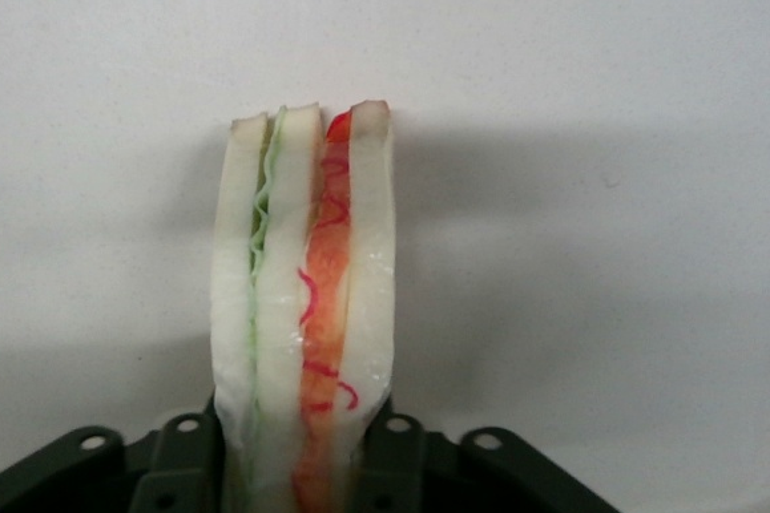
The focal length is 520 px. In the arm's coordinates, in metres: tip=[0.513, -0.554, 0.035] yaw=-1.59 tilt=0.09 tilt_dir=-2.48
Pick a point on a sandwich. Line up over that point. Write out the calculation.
Sandwich: pixel (305, 318)
Where the gripper would land: (310, 339)
Error right in the image ≈ 0.001 m
Error up in the image ≈ 0.044 m
Image right, in the arm's axes = (cos(yaw), sin(yaw)) = (cos(-1.59), sin(-1.59)) = (-0.019, -1.000)
Image up, in the arm's axes = (-sin(yaw), cos(yaw)) = (1.000, -0.019)
Move = error right × image right + error up × image up = 0.001 × (-0.019, -1.000) + 0.044 × (1.000, -0.019) = (0.044, -0.002) m
Target = tip + move = (0.513, -0.554) + (0.044, -0.002) = (0.557, -0.556) m
Length of the move = √(0.044² + (-0.002)²) = 0.044 m
Already lined up (within 0.02 m)? 0.044 ≥ 0.02, so no
